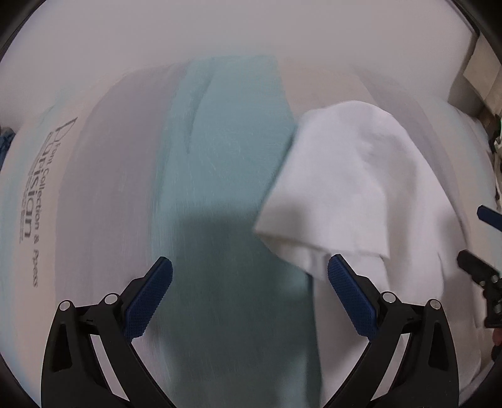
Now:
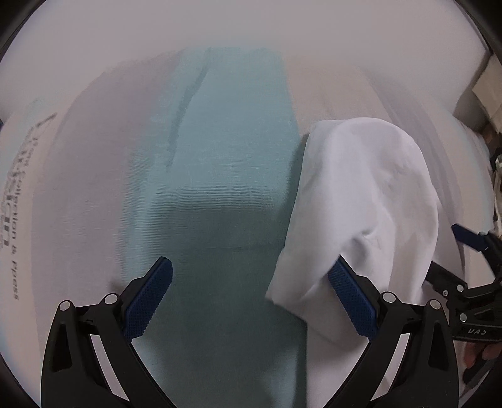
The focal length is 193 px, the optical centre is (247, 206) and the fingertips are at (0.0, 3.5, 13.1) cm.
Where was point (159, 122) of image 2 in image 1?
[172, 124]
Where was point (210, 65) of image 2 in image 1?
[214, 72]
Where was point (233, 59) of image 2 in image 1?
[234, 65]
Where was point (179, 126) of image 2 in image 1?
[190, 128]
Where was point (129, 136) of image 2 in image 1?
[148, 137]
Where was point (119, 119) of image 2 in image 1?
[137, 123]
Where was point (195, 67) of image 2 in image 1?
[202, 74]
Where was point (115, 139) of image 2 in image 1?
[135, 140]
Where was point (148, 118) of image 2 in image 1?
[163, 121]
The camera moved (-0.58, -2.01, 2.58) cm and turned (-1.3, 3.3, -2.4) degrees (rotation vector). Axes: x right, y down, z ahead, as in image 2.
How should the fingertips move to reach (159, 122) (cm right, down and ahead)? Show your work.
Match in image 1: (172, 124)
Lens distortion: too large to triangulate
Depth by eye: about 14.7 cm
Right of the camera: about -7.8 cm
Down from the camera: about -7.4 cm
From the fingertips = (right, down, depth) - fingertips = (-7.8, -7.4, 14.7) - (0.0, 3.5, 13.1) = (-7.8, -10.9, 1.6) cm
Between the fingers? no
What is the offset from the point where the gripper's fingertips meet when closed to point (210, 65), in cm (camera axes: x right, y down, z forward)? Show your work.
Match in image 1: (214, 72)
Lens distortion: too large to triangulate
Depth by eye: about 18.4 cm
Right of the camera: about -4.5 cm
Down from the camera: about -17.0 cm
From the fingertips = (right, down, depth) - fingertips = (-4.5, -17.0, 18.4) - (0.0, 3.5, 13.1) = (-4.5, -20.5, 5.3) cm
Between the fingers? no
